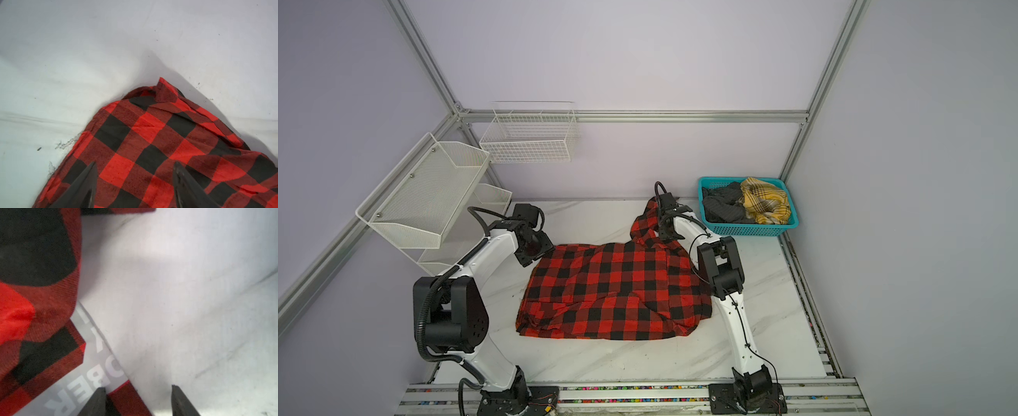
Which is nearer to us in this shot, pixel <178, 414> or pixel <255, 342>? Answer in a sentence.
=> Between pixel <178, 414> and pixel <255, 342>, the one that comes first in depth is pixel <178, 414>.
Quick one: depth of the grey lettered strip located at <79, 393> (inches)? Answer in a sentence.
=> Seen from the camera, the grey lettered strip located at <79, 393> lies at a depth of 3.7 inches.
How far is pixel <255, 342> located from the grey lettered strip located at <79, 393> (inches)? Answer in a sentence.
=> Pixel <255, 342> and the grey lettered strip located at <79, 393> are 5.3 inches apart.
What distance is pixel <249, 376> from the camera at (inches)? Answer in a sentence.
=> The camera sees pixel <249, 376> at a depth of 4.0 inches.
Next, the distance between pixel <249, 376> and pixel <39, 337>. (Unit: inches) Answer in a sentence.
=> The real-world distance between pixel <249, 376> and pixel <39, 337> is approximately 5.9 inches.
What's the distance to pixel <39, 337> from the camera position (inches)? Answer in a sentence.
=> In camera coordinates, pixel <39, 337> has a depth of 3.3 inches.
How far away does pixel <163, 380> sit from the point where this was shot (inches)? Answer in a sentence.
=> The camera is separated from pixel <163, 380> by 3.9 inches.
